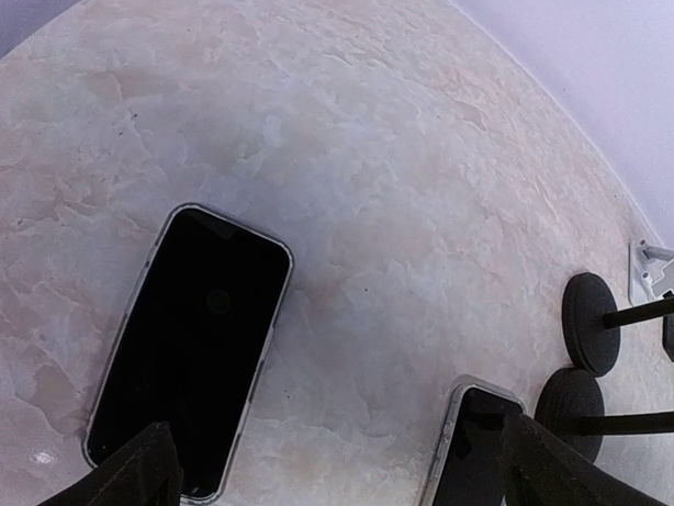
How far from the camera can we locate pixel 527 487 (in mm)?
78

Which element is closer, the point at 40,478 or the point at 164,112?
the point at 40,478

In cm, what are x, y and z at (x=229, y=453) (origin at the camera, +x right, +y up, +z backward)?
(-5.4, -10.2, -17.4)

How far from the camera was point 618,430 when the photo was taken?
0.793 ft

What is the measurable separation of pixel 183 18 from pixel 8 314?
241 millimetres

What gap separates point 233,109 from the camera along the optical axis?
0.24 meters

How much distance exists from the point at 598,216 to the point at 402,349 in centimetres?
37.1

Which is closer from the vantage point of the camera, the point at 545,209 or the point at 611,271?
the point at 545,209

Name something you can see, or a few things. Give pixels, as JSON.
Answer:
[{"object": "clear-rimmed case", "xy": [192, 352]}]

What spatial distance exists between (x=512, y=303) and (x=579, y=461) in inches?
10.10

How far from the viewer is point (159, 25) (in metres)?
0.23

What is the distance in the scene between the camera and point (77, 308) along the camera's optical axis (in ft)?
0.55

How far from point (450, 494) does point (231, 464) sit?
0.496 ft

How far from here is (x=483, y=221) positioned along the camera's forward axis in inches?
12.35

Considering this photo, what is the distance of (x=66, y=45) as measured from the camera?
7.81 inches

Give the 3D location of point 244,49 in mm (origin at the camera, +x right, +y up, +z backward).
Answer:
(-70, 154, -260)

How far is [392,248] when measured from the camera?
0.863ft

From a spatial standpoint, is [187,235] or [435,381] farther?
[435,381]
